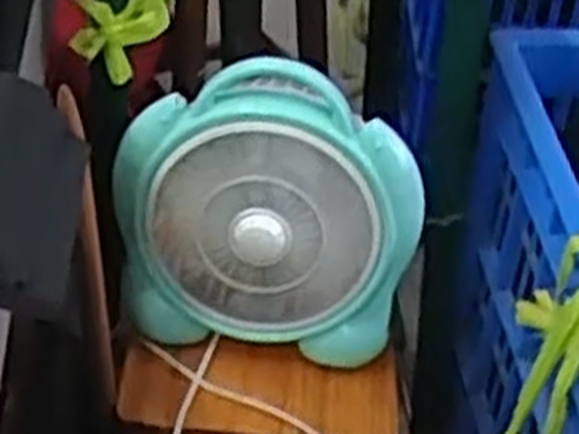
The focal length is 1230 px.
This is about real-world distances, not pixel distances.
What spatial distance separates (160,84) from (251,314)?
36.02 inches

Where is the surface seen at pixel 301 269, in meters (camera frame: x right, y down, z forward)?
(0.010, 0.042, 0.983)

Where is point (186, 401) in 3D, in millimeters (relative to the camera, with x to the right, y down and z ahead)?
(-82, 146, 975)

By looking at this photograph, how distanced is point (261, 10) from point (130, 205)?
84.1cm

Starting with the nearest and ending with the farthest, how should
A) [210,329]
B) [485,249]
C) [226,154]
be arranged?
[226,154] < [210,329] < [485,249]

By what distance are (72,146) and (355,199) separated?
12.73 inches

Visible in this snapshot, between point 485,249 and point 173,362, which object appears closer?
point 173,362

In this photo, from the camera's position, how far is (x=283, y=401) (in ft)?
3.304

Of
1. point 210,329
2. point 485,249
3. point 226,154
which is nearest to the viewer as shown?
point 226,154

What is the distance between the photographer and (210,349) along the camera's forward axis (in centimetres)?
100.6

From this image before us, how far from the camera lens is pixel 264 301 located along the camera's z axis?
1013 mm

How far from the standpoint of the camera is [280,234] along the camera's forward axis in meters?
0.941

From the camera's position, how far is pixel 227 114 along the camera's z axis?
917 mm

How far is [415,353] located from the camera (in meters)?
1.227

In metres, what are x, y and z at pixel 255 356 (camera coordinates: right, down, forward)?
(-0.028, 0.115, 1.013)

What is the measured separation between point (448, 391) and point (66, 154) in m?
0.693

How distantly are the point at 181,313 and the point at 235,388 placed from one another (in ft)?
0.250

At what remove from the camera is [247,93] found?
92.6 cm

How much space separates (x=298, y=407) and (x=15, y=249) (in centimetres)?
42.3

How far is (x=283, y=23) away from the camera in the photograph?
1.776 meters

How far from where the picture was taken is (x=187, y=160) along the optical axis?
0.925 metres

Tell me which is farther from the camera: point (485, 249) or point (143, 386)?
point (485, 249)

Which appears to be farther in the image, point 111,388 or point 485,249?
point 485,249
